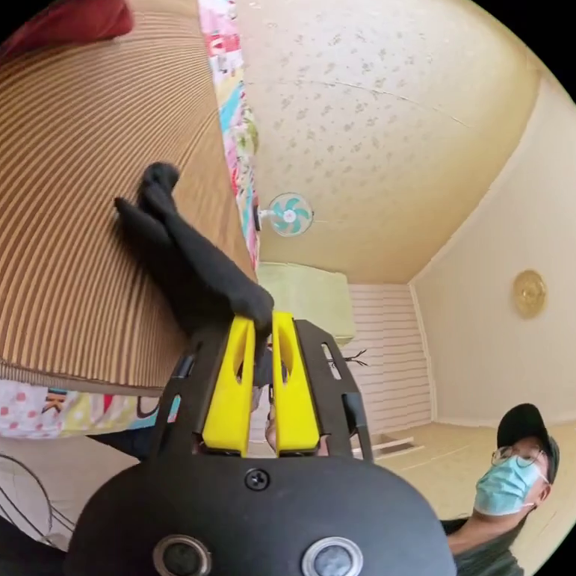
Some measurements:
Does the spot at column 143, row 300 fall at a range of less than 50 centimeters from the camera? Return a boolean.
true
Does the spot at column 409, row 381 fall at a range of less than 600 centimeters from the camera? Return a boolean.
true
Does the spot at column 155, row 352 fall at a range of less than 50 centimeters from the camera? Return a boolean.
true
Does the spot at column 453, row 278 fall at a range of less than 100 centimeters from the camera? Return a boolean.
false
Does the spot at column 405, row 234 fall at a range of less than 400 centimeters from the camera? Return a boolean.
true
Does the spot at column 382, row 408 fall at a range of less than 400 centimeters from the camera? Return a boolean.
true
